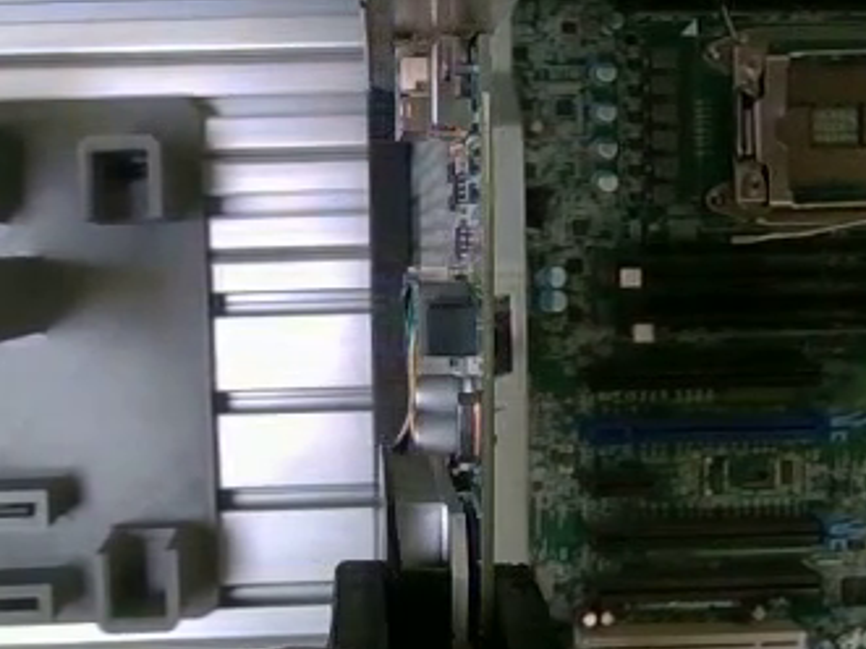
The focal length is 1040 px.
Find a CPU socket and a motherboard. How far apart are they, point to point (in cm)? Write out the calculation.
CPU socket: pixel (835, 111), depth ≈ 39.4 cm
Motherboard: pixel (864, 187), depth ≈ 39.6 cm
Difference in the image plane ≈ 3.1 cm
Depth difference = 39.6 - 39.4 = 0.2 cm
Total distance = sqrt(difference in the image plane^2 + depth difference^2) = sqrt(3.1^2 + 0.2^2) = 3.1 cm
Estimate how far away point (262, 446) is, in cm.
41.6
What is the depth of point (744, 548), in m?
0.399
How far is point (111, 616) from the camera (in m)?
0.373
